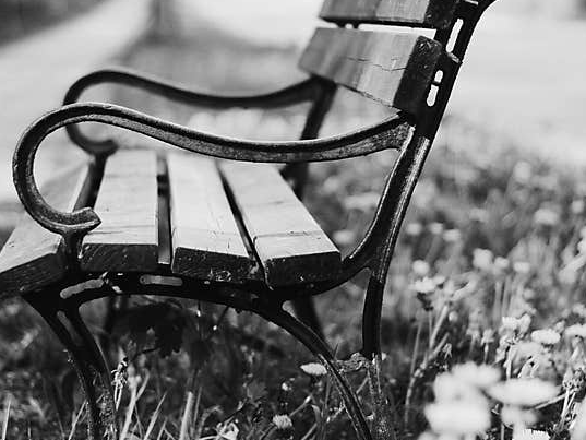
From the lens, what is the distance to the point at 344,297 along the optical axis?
347 cm

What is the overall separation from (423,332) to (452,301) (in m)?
0.29

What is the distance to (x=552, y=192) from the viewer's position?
4.43m

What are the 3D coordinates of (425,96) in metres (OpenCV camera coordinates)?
(0.22, -0.21, 1.95)

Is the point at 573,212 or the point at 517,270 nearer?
the point at 517,270

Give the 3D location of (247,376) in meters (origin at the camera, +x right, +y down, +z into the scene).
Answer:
(-0.10, 0.35, 2.54)

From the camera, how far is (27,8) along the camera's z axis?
17.2m

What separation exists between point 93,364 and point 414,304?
139 cm

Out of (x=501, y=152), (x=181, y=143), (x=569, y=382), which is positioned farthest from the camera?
(x=501, y=152)

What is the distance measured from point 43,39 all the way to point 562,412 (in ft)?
45.0

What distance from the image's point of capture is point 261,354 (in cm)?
268

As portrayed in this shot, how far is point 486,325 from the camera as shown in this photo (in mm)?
2940

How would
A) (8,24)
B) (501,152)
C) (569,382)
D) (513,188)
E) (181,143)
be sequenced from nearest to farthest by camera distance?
(181,143)
(569,382)
(513,188)
(501,152)
(8,24)

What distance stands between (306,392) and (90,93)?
5289mm

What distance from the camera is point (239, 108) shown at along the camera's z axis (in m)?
3.03

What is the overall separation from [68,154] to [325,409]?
12.4 feet

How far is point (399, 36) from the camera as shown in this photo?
6.97 feet

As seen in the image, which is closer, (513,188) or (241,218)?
(241,218)

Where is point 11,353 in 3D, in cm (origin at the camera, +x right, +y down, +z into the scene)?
(-72, 34, 289)

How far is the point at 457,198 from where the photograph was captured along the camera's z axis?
454 cm

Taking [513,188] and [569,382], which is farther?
[513,188]

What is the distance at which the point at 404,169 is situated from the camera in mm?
1958

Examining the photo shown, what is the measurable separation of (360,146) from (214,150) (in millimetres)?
252
